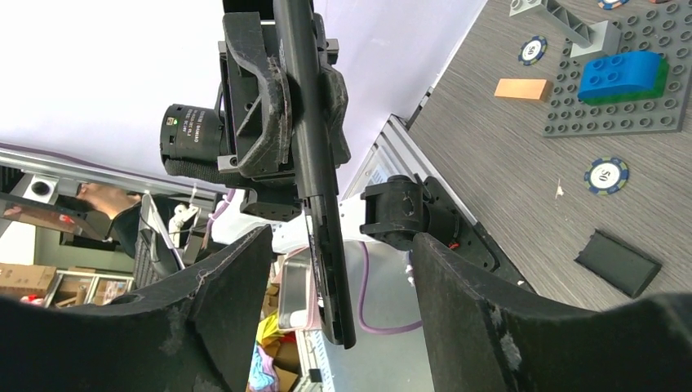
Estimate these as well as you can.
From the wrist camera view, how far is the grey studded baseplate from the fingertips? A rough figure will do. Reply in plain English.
40 centimeters.

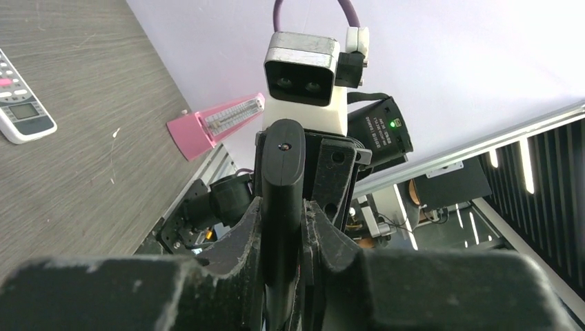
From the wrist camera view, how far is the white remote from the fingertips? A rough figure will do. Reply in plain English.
35 centimeters.

